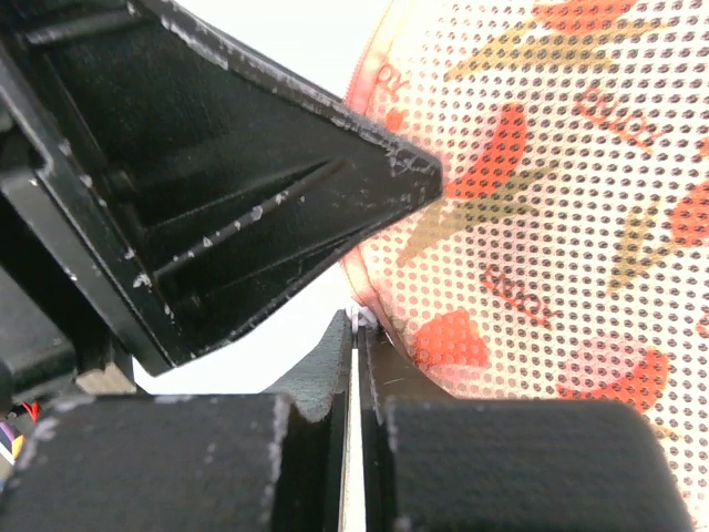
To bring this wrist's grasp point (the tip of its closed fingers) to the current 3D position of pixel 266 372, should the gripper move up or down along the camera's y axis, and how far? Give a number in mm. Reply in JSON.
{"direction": "down", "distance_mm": 34}

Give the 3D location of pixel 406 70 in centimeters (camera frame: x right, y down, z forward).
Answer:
(1.4, -5.8, 12.7)

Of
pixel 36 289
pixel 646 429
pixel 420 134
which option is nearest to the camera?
pixel 646 429

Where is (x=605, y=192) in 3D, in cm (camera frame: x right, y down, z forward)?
(6.4, -2.0, 11.2)

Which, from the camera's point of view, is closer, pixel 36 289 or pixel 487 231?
pixel 36 289

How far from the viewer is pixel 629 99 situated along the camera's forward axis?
10.7 cm

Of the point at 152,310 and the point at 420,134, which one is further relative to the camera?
the point at 420,134

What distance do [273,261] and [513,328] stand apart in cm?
7.0

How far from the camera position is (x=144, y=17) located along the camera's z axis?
7.2cm

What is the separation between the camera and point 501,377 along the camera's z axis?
12.7 centimetres

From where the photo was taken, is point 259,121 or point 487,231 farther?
point 487,231

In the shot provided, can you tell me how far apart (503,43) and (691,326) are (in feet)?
0.293

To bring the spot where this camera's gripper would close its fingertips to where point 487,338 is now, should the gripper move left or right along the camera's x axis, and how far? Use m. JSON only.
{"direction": "right", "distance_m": 0.039}

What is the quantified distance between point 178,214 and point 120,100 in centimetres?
2.4

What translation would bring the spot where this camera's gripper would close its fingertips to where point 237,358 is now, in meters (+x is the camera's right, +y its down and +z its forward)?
(-0.060, 0.028, 0.068)

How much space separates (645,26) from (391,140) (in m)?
0.068

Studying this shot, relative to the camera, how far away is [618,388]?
0.381 ft

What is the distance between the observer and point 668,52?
104 millimetres

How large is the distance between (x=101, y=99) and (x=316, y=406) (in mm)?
65

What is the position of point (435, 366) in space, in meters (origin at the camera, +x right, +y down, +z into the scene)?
(0.024, 0.030, 0.134)

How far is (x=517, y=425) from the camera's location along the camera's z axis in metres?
0.033

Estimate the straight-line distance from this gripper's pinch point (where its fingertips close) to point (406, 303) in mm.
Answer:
25

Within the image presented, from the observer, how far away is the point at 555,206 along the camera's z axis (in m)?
0.115

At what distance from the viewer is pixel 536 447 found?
3.2cm

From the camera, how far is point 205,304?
98 millimetres

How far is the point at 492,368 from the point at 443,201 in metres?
0.051

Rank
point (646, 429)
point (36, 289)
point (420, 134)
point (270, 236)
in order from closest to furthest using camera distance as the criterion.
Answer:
point (646, 429), point (36, 289), point (270, 236), point (420, 134)
